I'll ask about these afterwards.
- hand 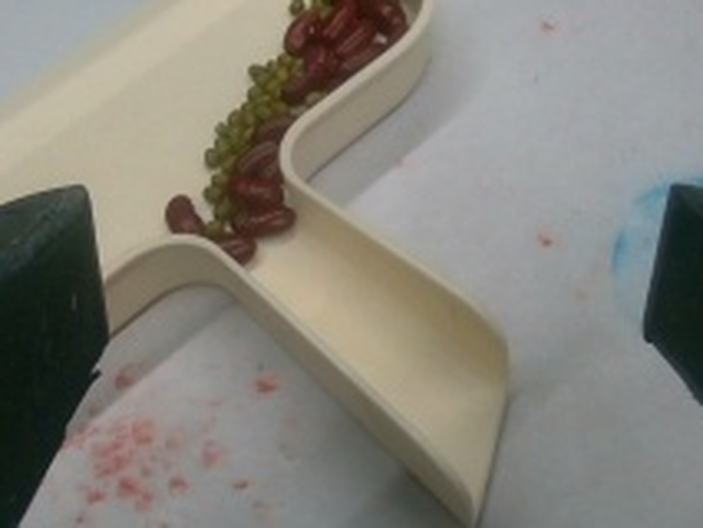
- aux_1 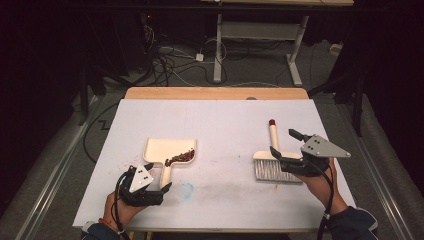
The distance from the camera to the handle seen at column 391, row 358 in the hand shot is 0.148 m.
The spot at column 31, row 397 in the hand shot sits 0.079 m from the camera.
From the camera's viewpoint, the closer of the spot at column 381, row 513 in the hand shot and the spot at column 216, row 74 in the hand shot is the spot at column 381, row 513 in the hand shot.
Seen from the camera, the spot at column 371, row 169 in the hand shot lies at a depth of 0.178 m.
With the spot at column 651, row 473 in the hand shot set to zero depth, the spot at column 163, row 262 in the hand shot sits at 0.032 m.
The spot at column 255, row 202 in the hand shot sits 0.169 m from the camera.
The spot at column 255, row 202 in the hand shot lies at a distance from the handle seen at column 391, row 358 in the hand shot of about 0.051 m.
